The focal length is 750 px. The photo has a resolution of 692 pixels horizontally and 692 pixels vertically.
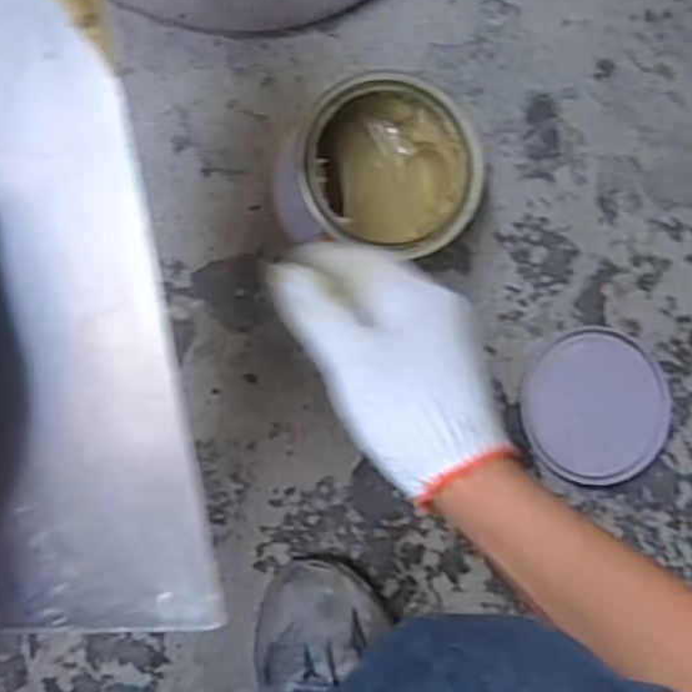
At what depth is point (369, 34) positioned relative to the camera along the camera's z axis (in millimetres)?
623

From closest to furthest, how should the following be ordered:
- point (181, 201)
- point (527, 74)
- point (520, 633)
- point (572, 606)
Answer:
point (520, 633), point (572, 606), point (181, 201), point (527, 74)

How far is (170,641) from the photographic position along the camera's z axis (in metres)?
0.578

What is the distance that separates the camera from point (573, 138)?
679 millimetres

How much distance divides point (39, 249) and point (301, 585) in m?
0.389

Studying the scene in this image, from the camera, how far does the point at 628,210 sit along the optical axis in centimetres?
69.3

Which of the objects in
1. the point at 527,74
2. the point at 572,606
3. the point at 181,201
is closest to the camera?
the point at 572,606

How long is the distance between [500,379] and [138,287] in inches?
17.65

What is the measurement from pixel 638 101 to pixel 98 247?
1.915ft

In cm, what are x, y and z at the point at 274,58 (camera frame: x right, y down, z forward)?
(-6.1, -23.8, 59.8)

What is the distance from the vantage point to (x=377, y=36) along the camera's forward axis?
625 millimetres

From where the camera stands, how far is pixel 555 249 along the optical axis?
672mm

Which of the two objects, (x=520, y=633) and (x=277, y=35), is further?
(x=277, y=35)

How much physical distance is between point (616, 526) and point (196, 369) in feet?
1.218

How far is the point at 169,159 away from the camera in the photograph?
0.572 meters

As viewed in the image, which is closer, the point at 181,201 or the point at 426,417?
the point at 426,417

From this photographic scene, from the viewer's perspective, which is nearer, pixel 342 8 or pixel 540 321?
pixel 342 8

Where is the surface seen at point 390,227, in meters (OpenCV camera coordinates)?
(0.031, -0.100, 0.630)

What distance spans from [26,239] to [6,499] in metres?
0.104

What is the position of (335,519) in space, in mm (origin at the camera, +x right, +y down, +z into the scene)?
(-15, 134, 618)

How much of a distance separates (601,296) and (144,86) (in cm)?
41.8

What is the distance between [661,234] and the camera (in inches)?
27.57

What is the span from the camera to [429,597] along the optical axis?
636 millimetres
